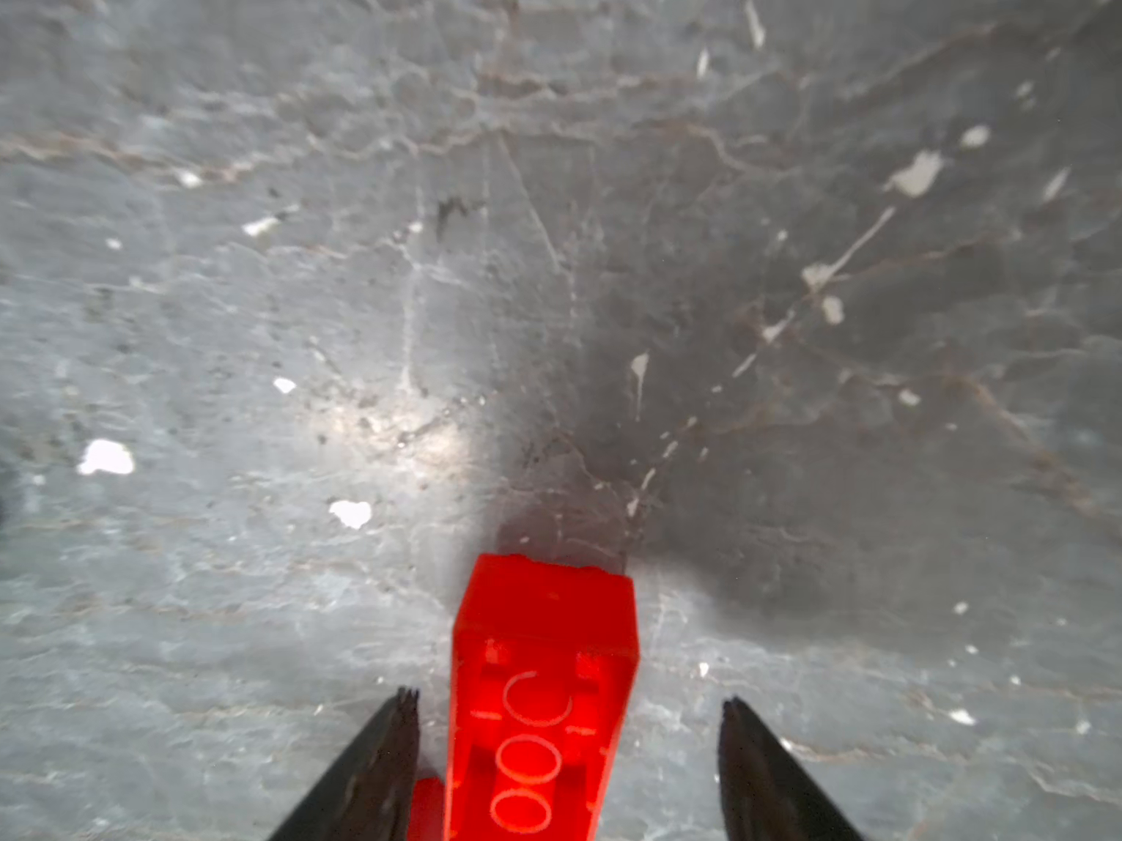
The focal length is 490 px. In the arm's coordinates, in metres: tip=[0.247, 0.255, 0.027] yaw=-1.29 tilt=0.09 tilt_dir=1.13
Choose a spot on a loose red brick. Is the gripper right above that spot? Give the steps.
Loose red brick: at (541, 724)
Going straight down, the gripper lands at: (576, 722)
Error right in the picture ≈ -0.006 m
Error up in the picture ≈ 0.004 m
Picture right, in the arm's axes = (cos(yaw), sin(yaw)) = (cos(-1.29), sin(-1.29)) = (0.277, -0.961)
Picture up, in the arm's axes = (-sin(yaw), cos(yaw)) = (0.961, 0.277)
Move = error right * picture right + error up * picture up = -0.006 * (0.277, -0.961) + 0.004 * (0.961, 0.277) = (0.002, 0.007) m
Target = tip + move = (0.247, 0.255) + (0.002, 0.007) = (0.249, 0.262) m
Length of the move = sqrt(0.002^2 + 0.007^2) = 0.007 m
Lined up (within 0.02 m)? 0.007 < 0.02, so yes
